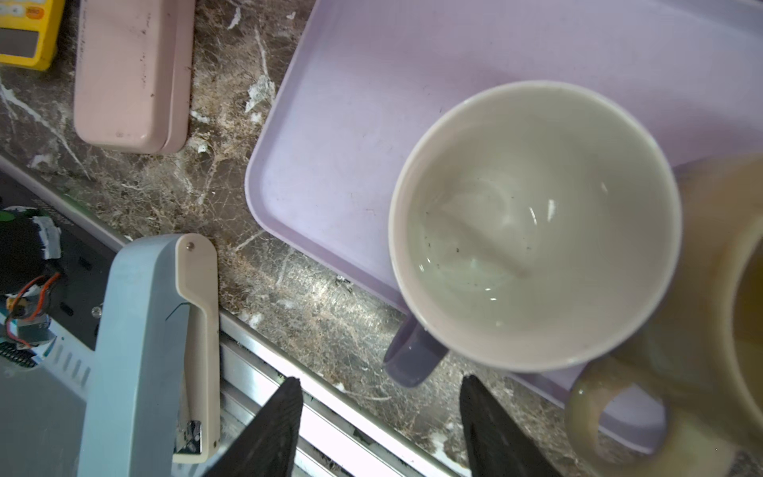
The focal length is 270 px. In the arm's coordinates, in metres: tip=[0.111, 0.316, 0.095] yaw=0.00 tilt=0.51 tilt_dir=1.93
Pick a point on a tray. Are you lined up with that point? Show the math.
Tray: pixel (390, 60)
Where the gripper would land: (383, 368)
Offset right in the image ≈ -0.006 m, after correcting for the viewing angle (in raw pixels, the point is right of the landing spot)
Offset up in the image ≈ 0.163 m
Image right, in the arm's axes = (cos(yaw), sin(yaw)) = (cos(0.00), sin(0.00)) = (1.000, 0.000)
Image up, in the arm's axes = (-sin(yaw), cos(yaw)) = (0.000, 1.000)
Move = offset right × image right + offset up × image up = -0.006 × (1.000, 0.000) + 0.163 × (0.000, 1.000) = (-0.006, 0.163) m
Goal = tip + move = (0.111, 0.316) + (-0.006, 0.163) = (0.105, 0.479) m
Length of the move = √((-0.006)² + 0.163²) = 0.163 m
Lined up (within 0.02 m)? 0.163 ≥ 0.02, so no
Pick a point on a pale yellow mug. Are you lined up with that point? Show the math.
Pale yellow mug: pixel (692, 356)
Where the gripper would land: (383, 368)
Offset right in the image ≈ 0.098 m
Offset up in the image ≈ 0.017 m
Image right, in the arm's axes = (cos(yaw), sin(yaw)) = (cos(0.00), sin(0.00)) = (1.000, 0.000)
Image up, in the arm's axes = (-sin(yaw), cos(yaw)) = (0.000, 1.000)
Move = offset right × image right + offset up × image up = 0.098 × (1.000, 0.000) + 0.017 × (0.000, 1.000) = (0.098, 0.017) m
Goal = tip + move = (0.111, 0.316) + (0.098, 0.017) = (0.209, 0.333) m
Length of the move = √(0.098² + 0.017²) = 0.099 m
Lined up (within 0.02 m)? 0.099 ≥ 0.02, so no
